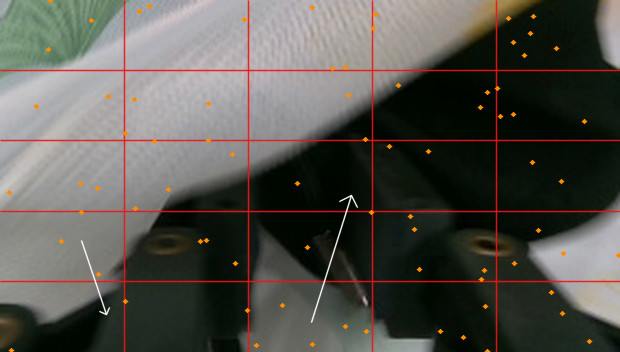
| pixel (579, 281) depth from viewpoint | 5.7 inches |
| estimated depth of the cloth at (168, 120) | 3.0 inches |
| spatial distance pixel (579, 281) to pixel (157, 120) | 5.2 inches |
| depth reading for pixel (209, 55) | 3.0 inches |
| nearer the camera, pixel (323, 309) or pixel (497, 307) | pixel (497, 307) |
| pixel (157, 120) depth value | 3.0 inches |
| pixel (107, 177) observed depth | 3.1 inches |
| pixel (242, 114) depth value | 3.1 inches |
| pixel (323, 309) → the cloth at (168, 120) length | 2.9 inches |
